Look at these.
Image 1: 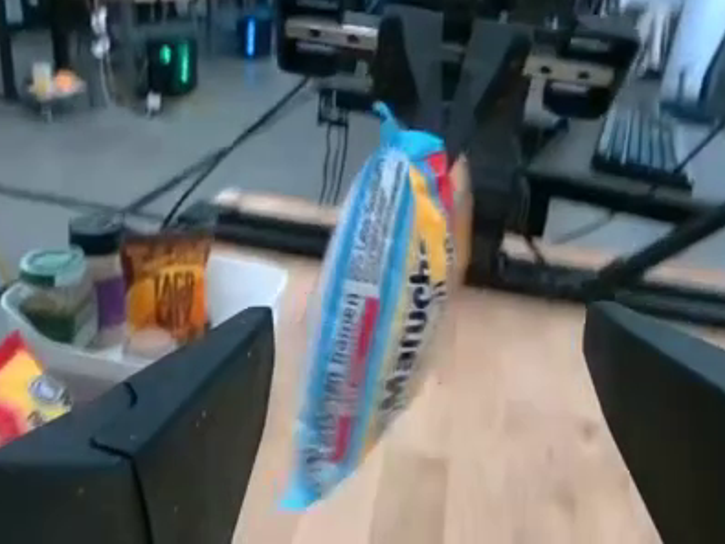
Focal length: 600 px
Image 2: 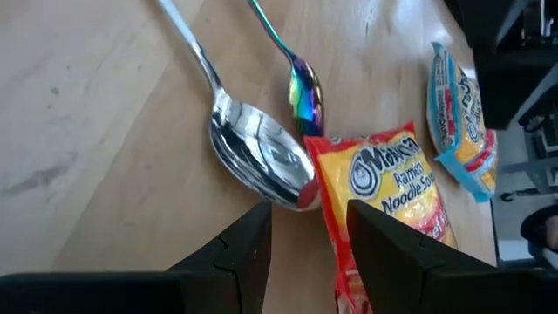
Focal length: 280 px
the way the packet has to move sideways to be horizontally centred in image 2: left.
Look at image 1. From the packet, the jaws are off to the right as seen in the photo.
